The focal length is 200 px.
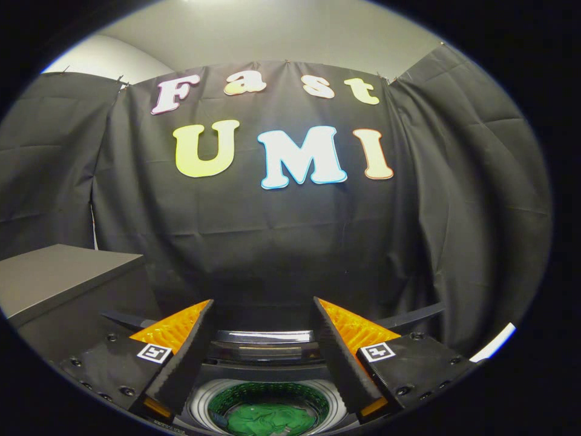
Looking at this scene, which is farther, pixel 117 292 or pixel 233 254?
pixel 233 254

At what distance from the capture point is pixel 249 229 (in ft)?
2.62

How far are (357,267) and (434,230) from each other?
1.264 feet

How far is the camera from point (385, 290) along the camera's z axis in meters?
0.85

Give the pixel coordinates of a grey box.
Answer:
(56,275)

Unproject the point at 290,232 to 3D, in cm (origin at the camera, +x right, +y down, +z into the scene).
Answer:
(0.2, 6.5, 79.5)

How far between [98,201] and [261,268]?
34.64 inches

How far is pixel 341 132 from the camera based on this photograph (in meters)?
0.81

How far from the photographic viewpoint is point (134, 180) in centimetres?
71.0

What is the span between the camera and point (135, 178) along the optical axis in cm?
71.5

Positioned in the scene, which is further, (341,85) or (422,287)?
(341,85)

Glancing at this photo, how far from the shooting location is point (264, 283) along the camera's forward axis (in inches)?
31.25

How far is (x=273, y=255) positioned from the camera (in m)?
0.79

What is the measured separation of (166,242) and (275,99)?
0.94m

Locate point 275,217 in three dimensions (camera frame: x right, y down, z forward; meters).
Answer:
(-0.062, -0.002, 0.799)

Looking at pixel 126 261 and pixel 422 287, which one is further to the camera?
pixel 422 287

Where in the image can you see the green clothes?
[268,418]

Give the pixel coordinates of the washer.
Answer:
[262, 393]

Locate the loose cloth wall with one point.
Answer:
[456, 242]

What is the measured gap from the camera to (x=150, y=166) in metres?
0.73

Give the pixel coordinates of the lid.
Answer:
(262, 336)

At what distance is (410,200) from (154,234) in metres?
1.19
